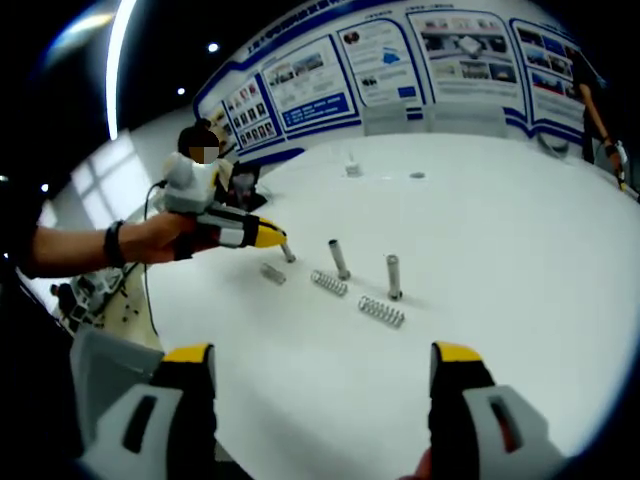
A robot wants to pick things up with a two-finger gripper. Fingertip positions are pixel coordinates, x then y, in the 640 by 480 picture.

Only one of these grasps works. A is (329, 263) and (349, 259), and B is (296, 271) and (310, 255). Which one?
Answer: A

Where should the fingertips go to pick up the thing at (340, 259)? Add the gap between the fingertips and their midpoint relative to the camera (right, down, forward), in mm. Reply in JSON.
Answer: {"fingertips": [[333, 270], [344, 253]], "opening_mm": 32, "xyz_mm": [19, 17, 255]}

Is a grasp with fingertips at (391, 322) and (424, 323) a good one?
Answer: No

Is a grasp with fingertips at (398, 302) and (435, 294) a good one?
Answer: No

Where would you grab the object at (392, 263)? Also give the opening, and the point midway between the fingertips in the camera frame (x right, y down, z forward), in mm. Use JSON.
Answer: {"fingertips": [[376, 282], [411, 277]], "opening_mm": 37, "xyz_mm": [73, 33, 206]}

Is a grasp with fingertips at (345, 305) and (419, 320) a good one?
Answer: Yes

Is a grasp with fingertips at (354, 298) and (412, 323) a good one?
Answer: Yes

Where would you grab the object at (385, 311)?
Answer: [[354, 297], [414, 323]]

